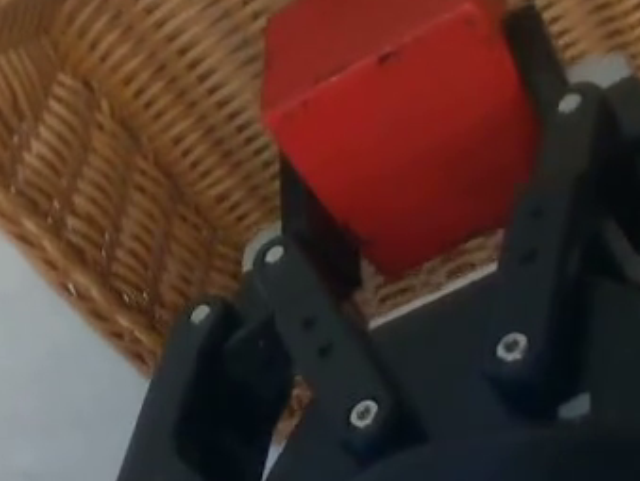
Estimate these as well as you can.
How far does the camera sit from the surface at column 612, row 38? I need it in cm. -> Approx. 36.1 cm.
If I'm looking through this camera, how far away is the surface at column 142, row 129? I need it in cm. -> Approx. 37.4 cm.
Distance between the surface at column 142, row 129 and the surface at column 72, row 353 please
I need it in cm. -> Approx. 11.7 cm.
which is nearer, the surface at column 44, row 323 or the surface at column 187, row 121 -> The surface at column 187, row 121.
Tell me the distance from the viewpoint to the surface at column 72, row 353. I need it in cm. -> Approx. 44.8 cm.
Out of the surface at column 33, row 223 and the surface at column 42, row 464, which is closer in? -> The surface at column 33, row 223.
